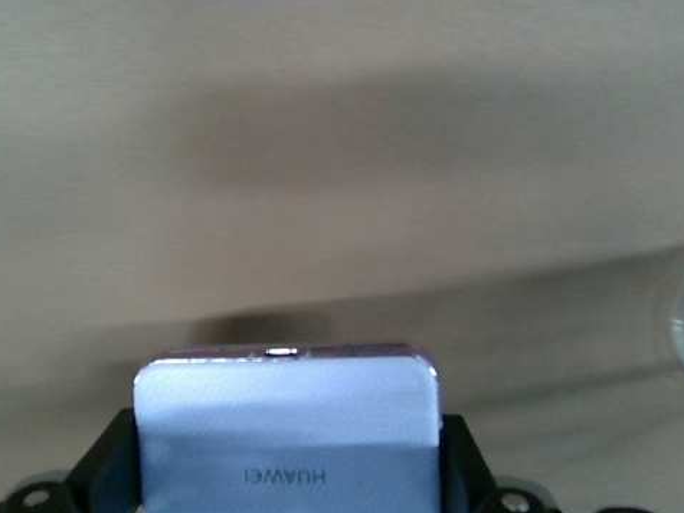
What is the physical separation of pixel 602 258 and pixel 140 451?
154mm

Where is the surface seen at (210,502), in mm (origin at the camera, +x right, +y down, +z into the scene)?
(-33, 62, 144)

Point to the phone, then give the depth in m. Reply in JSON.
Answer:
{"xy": [284, 458], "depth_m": 0.142}

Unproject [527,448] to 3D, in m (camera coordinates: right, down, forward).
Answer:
(0.068, 0.070, 0.207)

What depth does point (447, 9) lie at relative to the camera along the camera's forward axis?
15.7cm

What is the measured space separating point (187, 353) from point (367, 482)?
0.056m

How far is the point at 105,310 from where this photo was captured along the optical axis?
0.169 metres

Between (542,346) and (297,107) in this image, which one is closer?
(297,107)

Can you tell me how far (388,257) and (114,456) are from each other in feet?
0.309

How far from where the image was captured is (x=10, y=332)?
0.548ft

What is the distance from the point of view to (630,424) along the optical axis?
0.211 metres

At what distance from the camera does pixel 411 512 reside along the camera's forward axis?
14.2 cm

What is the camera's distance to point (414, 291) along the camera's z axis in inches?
7.16

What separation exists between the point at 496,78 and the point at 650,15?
52 mm

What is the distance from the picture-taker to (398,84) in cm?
16.2

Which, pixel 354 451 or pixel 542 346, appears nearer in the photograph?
pixel 354 451

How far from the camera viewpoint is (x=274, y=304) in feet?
0.579

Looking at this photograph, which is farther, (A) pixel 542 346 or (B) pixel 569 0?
(A) pixel 542 346
